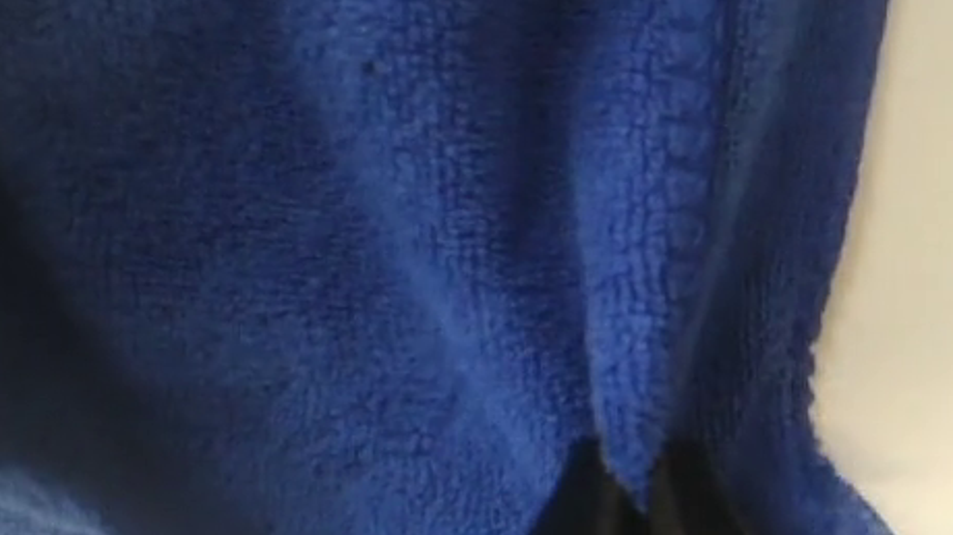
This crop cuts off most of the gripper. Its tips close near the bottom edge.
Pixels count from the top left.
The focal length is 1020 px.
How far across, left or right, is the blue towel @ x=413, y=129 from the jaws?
Left by 2.6 centimeters.

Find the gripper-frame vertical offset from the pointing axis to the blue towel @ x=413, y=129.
Up by 4.2 centimeters.

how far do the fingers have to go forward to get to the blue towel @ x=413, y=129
1.8 centimeters.

